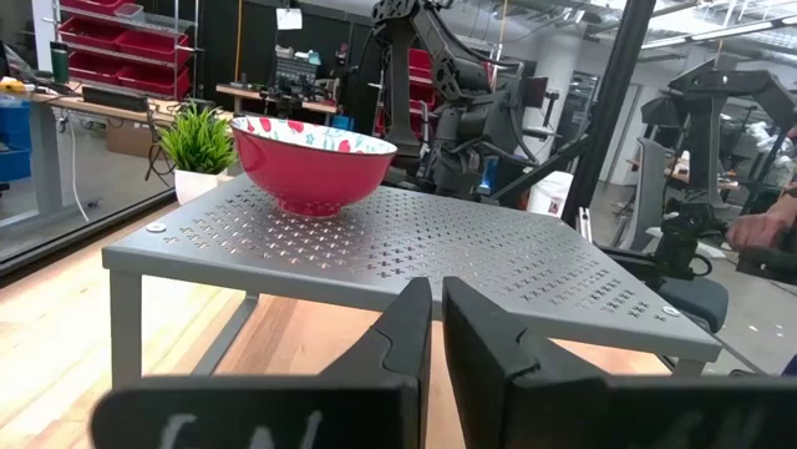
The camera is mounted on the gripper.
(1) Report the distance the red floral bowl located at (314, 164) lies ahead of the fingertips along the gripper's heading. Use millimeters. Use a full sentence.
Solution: Only counting the approach direction, the red floral bowl located at (314, 164) is forward of the fingertip plane by 144 millimeters.
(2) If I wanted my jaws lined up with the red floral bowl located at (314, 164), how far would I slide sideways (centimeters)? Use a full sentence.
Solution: The TCP must translate sideways to align with the red floral bowl located at (314, 164), by 6.3 centimeters left.
